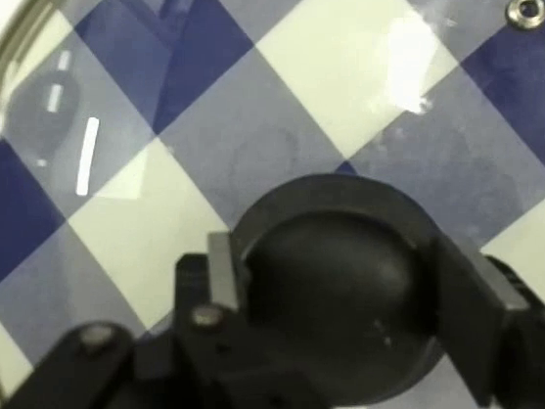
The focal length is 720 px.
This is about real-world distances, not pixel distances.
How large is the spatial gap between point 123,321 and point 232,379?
0.453 ft

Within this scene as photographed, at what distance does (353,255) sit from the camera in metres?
0.17

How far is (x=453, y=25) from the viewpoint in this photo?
214 mm

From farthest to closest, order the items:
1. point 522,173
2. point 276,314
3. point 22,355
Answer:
point 22,355
point 522,173
point 276,314

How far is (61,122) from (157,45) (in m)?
0.04

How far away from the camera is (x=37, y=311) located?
236mm

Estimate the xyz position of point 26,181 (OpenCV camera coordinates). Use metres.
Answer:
(-0.083, -0.008, 0.235)

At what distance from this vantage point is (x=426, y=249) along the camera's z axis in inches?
6.62

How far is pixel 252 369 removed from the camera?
10.5 cm

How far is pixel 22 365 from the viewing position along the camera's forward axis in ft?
0.78

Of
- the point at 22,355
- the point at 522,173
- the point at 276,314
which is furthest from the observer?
the point at 22,355

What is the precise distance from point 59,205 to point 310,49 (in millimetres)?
97

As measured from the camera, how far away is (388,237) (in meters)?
0.17

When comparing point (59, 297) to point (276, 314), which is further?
point (59, 297)

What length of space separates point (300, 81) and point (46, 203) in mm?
93

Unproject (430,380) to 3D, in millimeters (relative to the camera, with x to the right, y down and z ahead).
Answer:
(47, 53, 224)

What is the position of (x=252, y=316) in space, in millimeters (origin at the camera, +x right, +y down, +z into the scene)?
(-5, 26, 169)

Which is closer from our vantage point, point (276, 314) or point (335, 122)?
point (276, 314)

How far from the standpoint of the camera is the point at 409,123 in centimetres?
22.0

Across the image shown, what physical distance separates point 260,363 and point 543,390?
41 mm

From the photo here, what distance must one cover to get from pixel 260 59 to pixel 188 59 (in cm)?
2.3

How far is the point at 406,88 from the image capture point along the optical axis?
0.720ft

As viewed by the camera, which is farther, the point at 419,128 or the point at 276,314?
the point at 419,128
